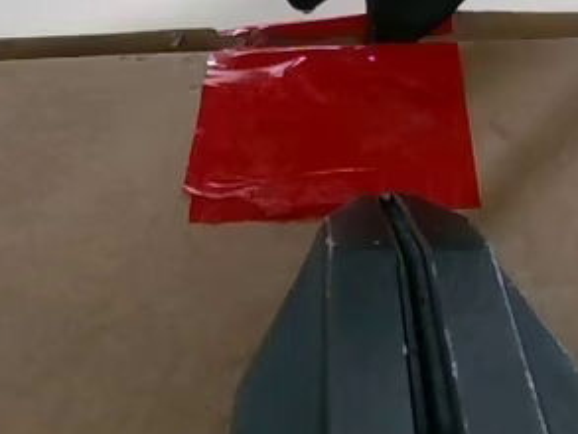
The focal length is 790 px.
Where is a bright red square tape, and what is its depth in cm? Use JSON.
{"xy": [306, 131], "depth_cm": 12.4}
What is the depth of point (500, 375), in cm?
6.1
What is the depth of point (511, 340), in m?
0.07
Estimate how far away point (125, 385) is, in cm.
9.4
